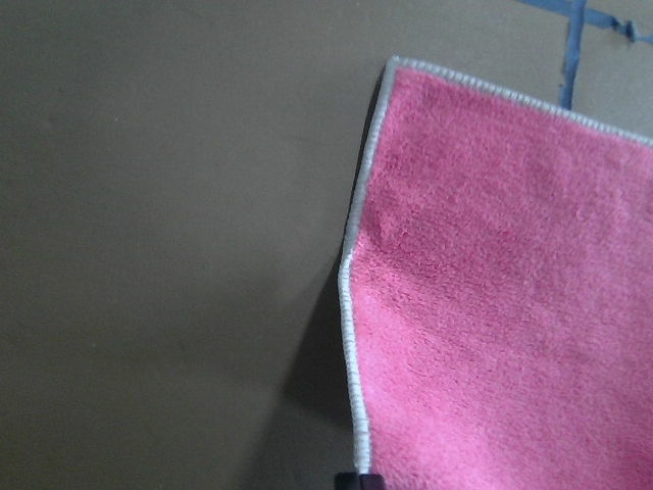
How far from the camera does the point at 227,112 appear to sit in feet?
0.785

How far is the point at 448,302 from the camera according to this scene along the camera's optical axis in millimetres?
238

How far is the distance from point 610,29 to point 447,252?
0.177 metres

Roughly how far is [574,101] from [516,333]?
0.140m

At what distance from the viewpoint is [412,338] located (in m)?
0.231

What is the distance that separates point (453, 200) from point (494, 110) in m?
0.059

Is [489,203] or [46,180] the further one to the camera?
[489,203]

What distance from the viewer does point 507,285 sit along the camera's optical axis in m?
0.245

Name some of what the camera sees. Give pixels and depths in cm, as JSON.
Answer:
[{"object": "towel", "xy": [510, 307], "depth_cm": 24.3}]

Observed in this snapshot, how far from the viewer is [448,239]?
243 mm

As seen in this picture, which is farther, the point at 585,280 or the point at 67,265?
the point at 585,280

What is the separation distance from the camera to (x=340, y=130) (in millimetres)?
248

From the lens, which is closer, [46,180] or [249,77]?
[46,180]

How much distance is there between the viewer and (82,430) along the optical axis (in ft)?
0.702

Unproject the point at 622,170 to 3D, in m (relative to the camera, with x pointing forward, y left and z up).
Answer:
(0.269, -0.168, 0.044)

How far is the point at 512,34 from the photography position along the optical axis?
0.271m

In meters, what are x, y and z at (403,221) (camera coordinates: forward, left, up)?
(0.242, -0.039, 0.014)

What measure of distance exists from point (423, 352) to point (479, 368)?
29 mm
